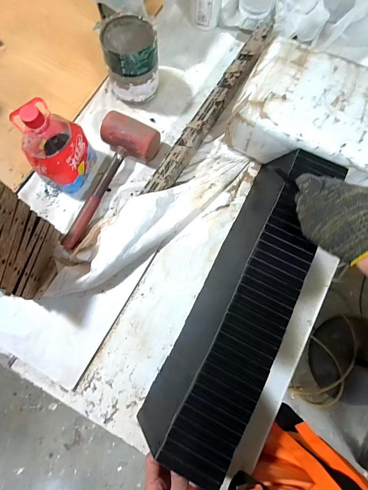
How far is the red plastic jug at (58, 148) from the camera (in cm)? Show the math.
Edge pixels: (21, 106), (80, 198)
Real span ≈ 19.3 cm
Span in pixels = √((80 − 21)² + (198 − 106)²) = 109 px
Focal length ≈ 270 px
Distance = focal length × real span ÷ span in pixels = 270 × 19.3 ÷ 109 = 47.8 cm
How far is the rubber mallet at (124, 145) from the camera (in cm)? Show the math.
Edge pixels: (116, 111), (68, 251)
Real span ≈ 27.9 cm
Span in pixels = √((116 − 68)² + (251 − 111)²) = 148 px
Distance = focal length × real span ÷ span in pixels = 270 × 27.9 ÷ 148 = 50.9 cm
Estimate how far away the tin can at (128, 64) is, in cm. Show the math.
Edge pixels: (127, 13), (132, 103)
Real span ≈ 17.8 cm
Span in pixels = √((132 − 127)² + (103 − 13)²) = 90 px
Distance = focal length × real span ÷ span in pixels = 270 × 17.8 ÷ 90 = 53.4 cm
